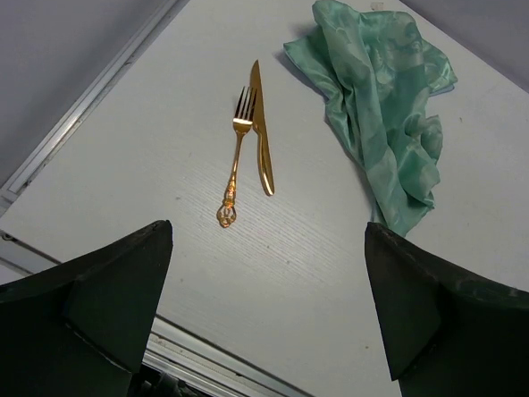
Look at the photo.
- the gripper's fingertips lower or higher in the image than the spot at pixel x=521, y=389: Higher
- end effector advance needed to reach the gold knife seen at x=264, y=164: 10.5 inches
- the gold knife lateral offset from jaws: 0.7 inches left
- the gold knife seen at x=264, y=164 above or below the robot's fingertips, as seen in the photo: Above
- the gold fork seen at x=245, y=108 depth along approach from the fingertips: 13.4 inches
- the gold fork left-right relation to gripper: Left
